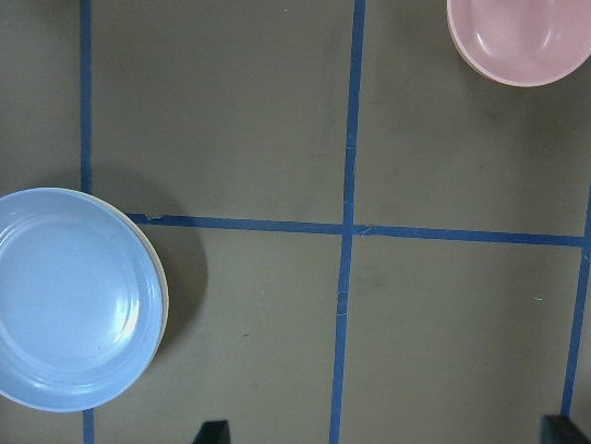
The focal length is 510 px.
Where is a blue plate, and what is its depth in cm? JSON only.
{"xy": [82, 290], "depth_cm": 48.0}
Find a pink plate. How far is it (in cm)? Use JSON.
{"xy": [522, 34], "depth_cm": 46.0}
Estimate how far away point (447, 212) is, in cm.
49.0
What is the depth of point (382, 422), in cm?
51.6
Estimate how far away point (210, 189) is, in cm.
47.9
